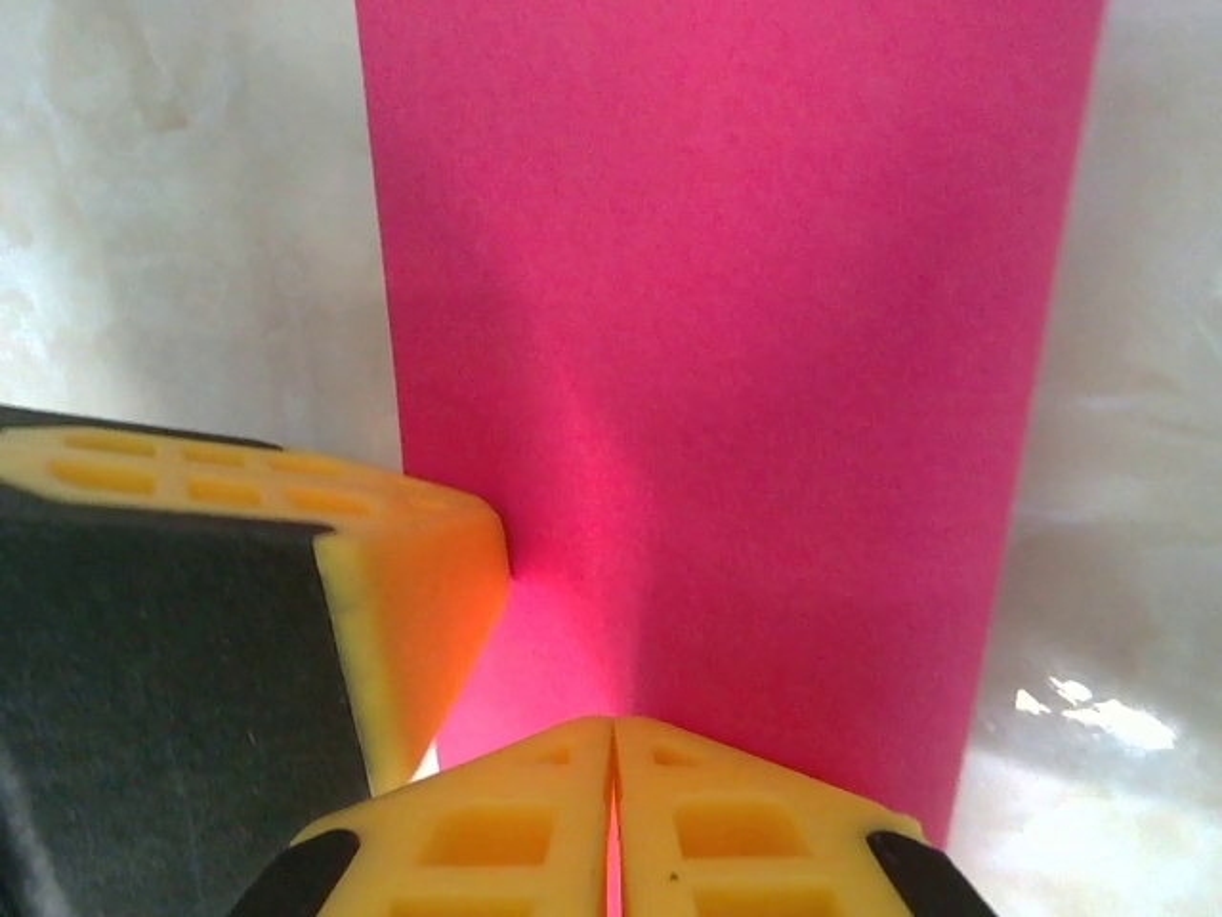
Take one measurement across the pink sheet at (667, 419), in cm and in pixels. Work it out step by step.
True size ≈ 8.5 cm
Edge pixels: (403, 419), (1024, 419)
Size in the image = 1024 - 403 = 621 px
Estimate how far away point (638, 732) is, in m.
0.083
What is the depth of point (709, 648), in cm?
10.2
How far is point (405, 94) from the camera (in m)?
0.100
